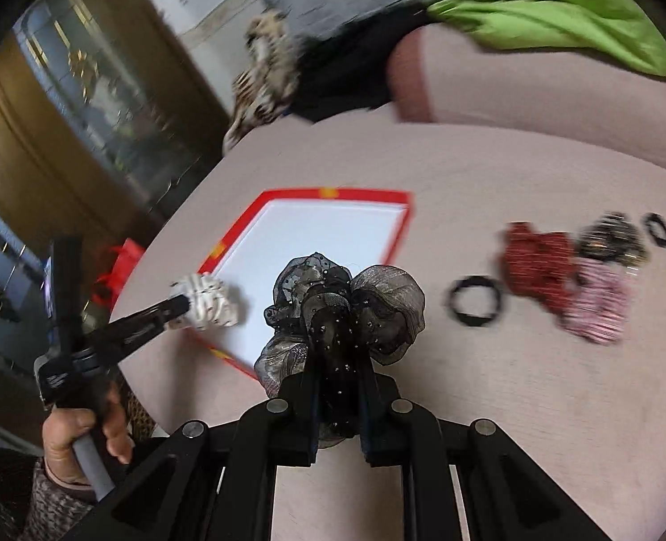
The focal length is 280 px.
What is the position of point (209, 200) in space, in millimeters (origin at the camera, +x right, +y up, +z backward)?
(-306, 175, -617)

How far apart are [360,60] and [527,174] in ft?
1.50

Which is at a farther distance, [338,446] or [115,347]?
[338,446]

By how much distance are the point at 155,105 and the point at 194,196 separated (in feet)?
1.86

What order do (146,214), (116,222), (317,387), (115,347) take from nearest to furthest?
(317,387) → (115,347) → (116,222) → (146,214)

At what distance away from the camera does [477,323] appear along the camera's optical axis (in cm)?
22.0

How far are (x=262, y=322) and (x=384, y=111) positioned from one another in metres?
0.55

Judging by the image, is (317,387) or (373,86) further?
(373,86)

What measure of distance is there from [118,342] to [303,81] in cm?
77.0

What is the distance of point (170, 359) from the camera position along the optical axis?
0.33 m

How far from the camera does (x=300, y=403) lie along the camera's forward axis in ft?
0.26

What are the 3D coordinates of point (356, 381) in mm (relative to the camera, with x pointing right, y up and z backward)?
(8, -40, -92)

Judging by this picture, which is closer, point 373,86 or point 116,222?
point 373,86

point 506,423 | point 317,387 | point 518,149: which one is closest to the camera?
point 317,387

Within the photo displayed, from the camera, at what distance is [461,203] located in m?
0.31

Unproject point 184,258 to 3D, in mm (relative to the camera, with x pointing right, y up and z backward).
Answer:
(-297, 27, -491)

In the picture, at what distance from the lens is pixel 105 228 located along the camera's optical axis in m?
0.76

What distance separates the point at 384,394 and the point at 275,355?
0.06 metres

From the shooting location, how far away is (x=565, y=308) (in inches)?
6.92

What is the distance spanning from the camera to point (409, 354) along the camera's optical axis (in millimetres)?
230

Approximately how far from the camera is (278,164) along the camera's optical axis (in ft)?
1.87

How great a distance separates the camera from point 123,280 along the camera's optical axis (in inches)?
31.59

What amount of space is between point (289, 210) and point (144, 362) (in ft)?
1.16
